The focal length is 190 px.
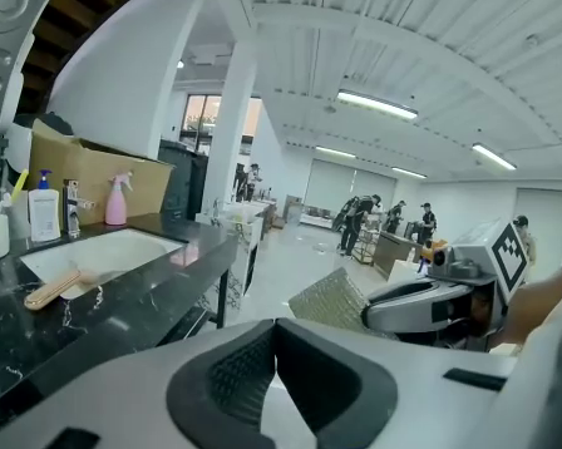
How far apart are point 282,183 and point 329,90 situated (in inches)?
93.65

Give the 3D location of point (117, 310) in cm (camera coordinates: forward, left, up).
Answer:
(23.1, 26.6, -14.0)

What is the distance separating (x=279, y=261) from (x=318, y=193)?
249.7 centimetres

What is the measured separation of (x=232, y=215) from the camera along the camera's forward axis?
147.4cm

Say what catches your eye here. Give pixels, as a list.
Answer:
- handle (58, 287)

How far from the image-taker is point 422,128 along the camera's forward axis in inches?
120.72

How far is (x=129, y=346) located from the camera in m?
0.254

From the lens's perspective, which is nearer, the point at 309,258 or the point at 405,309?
the point at 405,309

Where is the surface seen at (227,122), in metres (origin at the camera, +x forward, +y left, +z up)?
(1.784, 0.538, 1.061)

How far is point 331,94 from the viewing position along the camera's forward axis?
2.921 metres

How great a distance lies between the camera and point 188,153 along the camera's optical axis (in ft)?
5.171

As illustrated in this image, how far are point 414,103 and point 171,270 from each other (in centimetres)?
374.4

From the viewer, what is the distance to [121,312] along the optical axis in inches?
9.33

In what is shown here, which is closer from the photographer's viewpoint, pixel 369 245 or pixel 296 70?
pixel 296 70

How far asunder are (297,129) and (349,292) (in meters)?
4.990

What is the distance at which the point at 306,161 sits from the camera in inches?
181.60

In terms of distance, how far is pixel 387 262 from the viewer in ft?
10.091

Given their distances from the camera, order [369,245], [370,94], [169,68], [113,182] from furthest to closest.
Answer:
[369,245] > [370,94] > [169,68] > [113,182]
